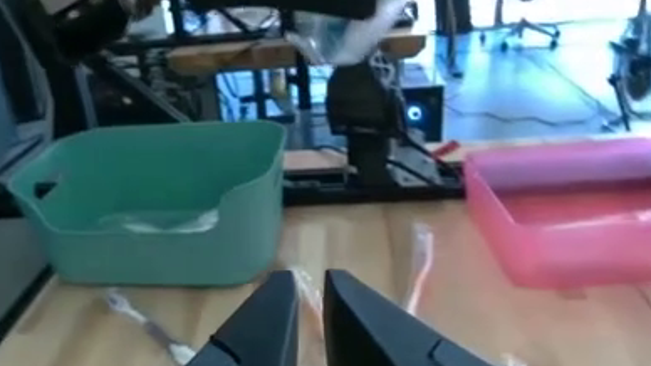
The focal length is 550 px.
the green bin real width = 255mm.
